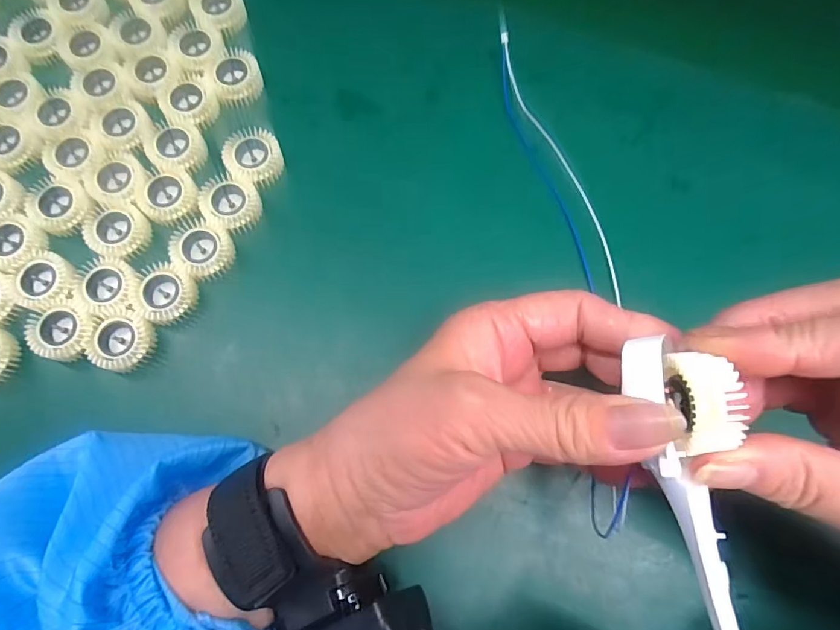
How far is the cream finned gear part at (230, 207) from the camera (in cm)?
25.5
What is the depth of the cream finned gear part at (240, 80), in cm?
27.7
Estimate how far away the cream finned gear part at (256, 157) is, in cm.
26.1
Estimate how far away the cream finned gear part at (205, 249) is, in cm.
24.8
